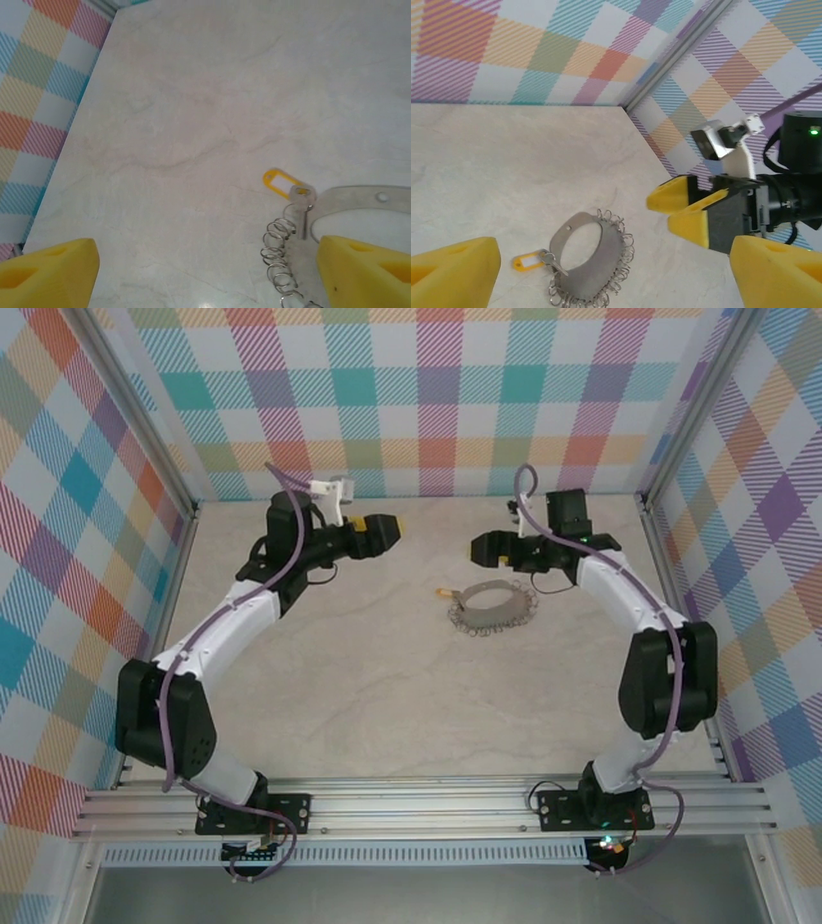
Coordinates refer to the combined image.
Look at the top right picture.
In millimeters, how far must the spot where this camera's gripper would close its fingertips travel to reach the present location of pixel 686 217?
150

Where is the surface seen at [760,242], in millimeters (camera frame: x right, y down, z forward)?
(49, 29, 82)

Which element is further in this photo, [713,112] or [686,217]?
[713,112]

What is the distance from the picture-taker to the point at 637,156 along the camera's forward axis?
0.694 metres

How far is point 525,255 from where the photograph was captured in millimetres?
355

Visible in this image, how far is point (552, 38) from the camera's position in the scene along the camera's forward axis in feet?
1.526

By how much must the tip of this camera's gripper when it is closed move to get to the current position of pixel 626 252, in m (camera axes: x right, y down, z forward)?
(0.023, 0.147, 0.373)

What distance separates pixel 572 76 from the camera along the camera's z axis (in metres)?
0.588

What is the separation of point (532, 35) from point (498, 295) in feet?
1.318

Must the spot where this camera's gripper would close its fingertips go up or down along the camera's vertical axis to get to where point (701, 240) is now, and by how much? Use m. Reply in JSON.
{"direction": "down", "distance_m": 0.040}

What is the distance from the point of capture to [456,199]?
34.4cm

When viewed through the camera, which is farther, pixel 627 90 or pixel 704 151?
pixel 627 90

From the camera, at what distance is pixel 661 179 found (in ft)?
2.294

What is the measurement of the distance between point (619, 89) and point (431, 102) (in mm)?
485

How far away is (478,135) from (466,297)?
40.6cm

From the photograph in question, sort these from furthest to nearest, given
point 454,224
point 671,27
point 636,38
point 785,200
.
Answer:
1. point 671,27
2. point 636,38
3. point 454,224
4. point 785,200

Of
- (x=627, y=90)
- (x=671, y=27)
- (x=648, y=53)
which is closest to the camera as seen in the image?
(x=671, y=27)

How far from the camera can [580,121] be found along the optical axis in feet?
2.078

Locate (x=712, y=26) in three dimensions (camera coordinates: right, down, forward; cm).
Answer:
(26.9, -34.8, 67.8)

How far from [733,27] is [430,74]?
68.9 centimetres

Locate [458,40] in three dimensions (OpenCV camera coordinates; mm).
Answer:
(-229, -170, 371)

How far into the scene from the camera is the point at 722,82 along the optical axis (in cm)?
69.1

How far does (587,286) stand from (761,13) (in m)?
0.718

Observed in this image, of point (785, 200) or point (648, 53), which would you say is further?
point (648, 53)

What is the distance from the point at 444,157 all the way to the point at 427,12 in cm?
19.4

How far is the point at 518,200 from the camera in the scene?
400mm

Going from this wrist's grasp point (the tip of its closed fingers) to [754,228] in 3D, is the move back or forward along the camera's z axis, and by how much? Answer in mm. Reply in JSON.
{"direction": "forward", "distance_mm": 135}
